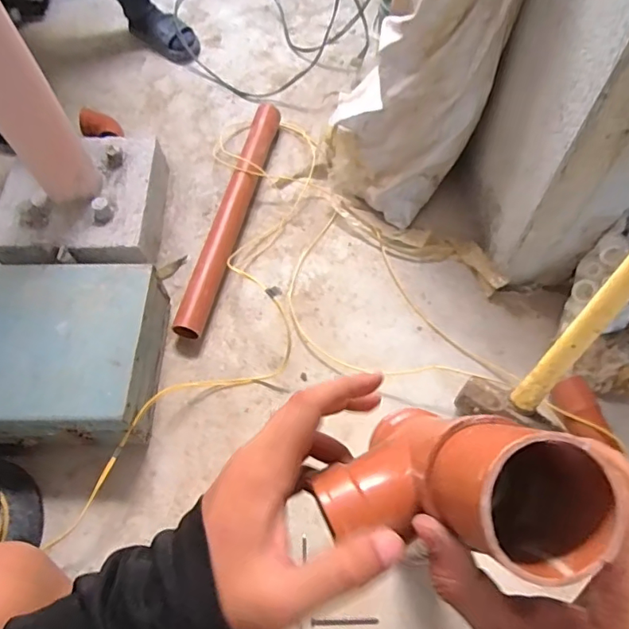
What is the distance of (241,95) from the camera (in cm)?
129.4

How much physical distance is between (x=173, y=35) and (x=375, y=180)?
729 mm

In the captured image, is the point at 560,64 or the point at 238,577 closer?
the point at 238,577

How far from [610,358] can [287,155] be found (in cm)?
80.7

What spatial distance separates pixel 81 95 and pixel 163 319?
2.483ft

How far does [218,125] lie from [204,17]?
1.455ft

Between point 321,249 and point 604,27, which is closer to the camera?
point 604,27

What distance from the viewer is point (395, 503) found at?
25.4cm

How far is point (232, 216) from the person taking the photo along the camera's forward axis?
1.067 metres

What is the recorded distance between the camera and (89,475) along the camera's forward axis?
849mm

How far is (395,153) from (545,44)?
31.9cm

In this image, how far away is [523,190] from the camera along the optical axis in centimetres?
87.0

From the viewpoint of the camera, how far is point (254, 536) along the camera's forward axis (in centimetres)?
23.2

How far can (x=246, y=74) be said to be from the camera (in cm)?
133.2

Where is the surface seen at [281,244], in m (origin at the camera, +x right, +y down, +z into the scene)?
(-0.072, -0.150, 1.073)

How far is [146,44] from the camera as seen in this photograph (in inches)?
54.89

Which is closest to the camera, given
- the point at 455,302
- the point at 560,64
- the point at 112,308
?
the point at 560,64

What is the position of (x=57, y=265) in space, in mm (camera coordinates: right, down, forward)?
(-468, -88, 900)

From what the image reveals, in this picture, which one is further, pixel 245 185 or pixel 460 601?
pixel 245 185

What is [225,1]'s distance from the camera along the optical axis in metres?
1.491

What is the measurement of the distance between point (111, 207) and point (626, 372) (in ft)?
3.275

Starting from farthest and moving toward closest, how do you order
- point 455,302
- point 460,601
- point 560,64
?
point 455,302
point 560,64
point 460,601

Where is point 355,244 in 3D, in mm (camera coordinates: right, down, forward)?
(86, -149, 1067)
